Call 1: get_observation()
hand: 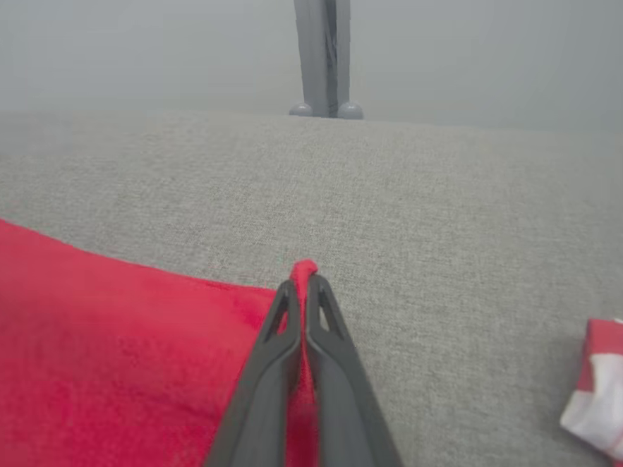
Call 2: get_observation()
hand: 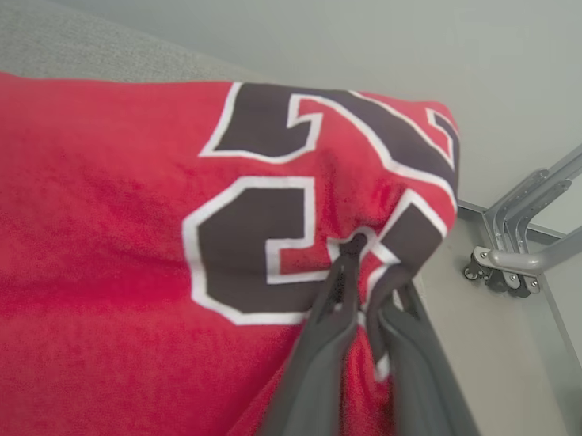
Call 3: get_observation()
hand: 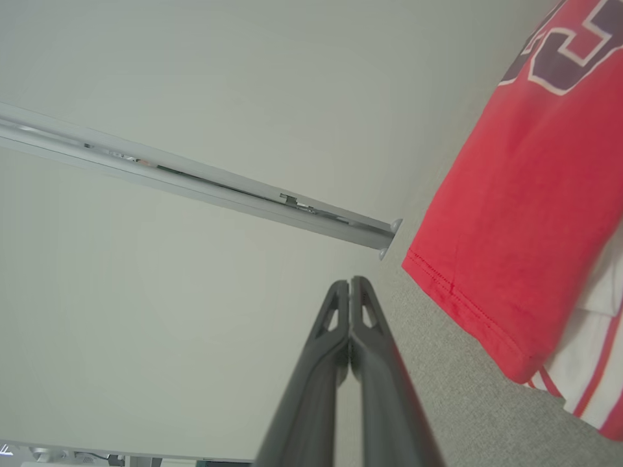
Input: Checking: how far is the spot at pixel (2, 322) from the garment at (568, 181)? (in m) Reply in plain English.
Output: roughly 1.111 m
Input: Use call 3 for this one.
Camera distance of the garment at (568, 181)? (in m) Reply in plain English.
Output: Looks like 0.122 m.
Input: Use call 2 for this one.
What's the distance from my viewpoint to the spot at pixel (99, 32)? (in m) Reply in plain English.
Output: Its depth is about 0.265 m.
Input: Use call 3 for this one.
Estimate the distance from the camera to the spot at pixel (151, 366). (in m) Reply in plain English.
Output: That's 0.884 m.
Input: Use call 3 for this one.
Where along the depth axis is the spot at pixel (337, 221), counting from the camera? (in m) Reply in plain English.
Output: That's 0.724 m.
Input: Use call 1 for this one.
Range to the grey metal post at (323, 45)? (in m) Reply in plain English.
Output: Looks like 0.498 m.
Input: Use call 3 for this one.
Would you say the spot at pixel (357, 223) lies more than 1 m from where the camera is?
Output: no
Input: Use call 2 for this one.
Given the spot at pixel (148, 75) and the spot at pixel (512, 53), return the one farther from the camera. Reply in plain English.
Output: It's the spot at pixel (512, 53).
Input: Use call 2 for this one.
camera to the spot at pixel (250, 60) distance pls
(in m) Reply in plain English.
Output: Somewhere near 0.581 m.
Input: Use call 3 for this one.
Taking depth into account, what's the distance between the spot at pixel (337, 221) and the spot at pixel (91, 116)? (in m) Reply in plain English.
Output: Roughly 0.486 m in a straight line.
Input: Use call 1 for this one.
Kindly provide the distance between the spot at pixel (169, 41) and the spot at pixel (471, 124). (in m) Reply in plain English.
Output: My estimate is 0.467 m.
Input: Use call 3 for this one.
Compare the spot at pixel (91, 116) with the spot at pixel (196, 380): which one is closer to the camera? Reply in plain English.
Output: Looks like the spot at pixel (91, 116).
